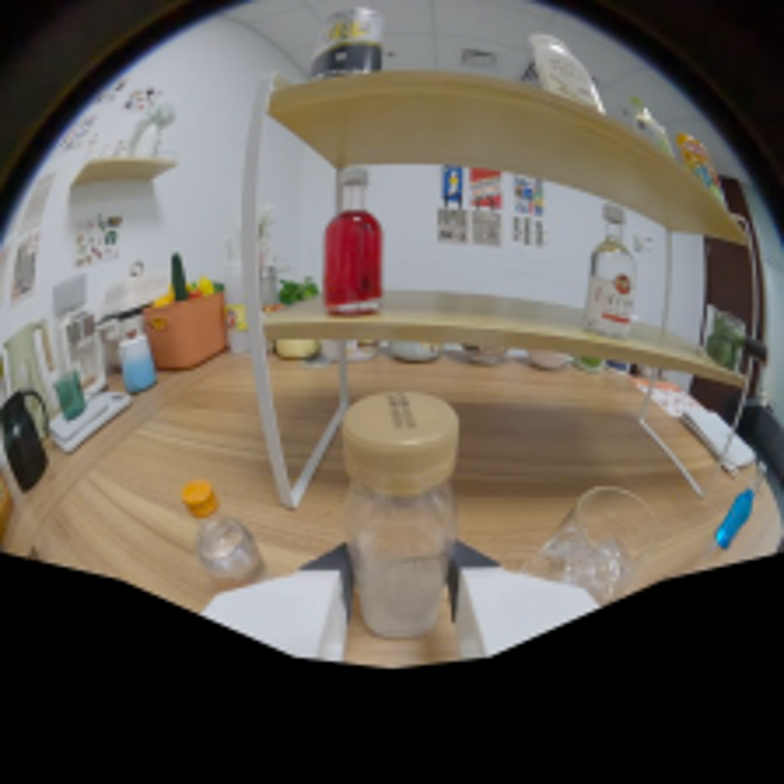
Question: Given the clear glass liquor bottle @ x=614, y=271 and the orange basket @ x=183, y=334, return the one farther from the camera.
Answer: The orange basket.

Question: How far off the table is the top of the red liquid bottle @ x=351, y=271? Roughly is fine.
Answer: Approximately 0.25 metres.

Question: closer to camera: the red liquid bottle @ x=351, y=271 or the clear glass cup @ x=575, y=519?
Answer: The clear glass cup.

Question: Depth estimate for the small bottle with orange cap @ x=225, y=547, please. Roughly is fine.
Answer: Approximately 0.13 metres.

